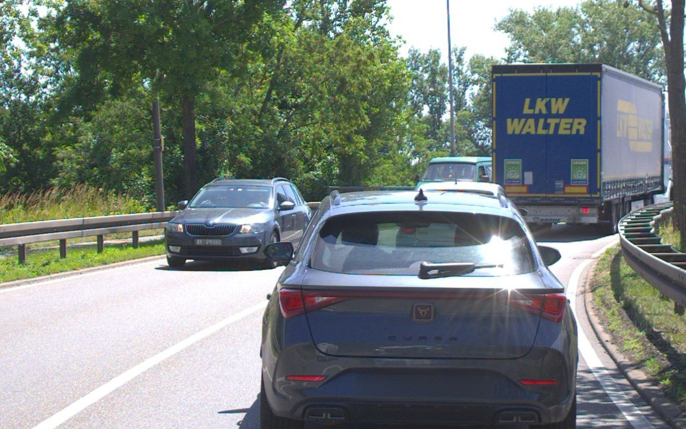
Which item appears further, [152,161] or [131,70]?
[152,161]

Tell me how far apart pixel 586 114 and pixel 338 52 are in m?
18.3

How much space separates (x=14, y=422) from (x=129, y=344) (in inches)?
188

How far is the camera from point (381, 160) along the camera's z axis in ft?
196

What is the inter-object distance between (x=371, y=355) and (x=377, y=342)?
4.9 inches

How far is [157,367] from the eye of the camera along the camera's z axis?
13.8 metres

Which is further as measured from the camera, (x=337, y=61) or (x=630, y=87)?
(x=337, y=61)

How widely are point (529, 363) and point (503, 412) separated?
28 centimetres

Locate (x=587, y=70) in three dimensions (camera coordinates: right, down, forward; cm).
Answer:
(558, -328, 4002)

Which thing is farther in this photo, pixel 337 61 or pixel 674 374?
pixel 337 61

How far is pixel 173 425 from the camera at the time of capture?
1083 centimetres

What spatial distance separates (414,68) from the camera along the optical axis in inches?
2344

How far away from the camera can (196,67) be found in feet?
122

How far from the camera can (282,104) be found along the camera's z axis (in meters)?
54.0

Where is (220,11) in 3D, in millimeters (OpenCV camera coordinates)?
(-2651, -4362, 37833)

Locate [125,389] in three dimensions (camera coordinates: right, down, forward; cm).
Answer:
(-155, 124, 1242)

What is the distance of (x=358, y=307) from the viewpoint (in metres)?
8.68

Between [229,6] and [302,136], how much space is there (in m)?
16.5

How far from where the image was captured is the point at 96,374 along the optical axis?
13359mm

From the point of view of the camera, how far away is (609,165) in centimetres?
3966

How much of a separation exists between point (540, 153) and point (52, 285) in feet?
63.0

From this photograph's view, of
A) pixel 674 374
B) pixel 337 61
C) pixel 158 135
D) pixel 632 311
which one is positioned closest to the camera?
pixel 674 374

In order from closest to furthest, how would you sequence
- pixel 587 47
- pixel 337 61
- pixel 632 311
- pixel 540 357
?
pixel 540 357
pixel 632 311
pixel 587 47
pixel 337 61
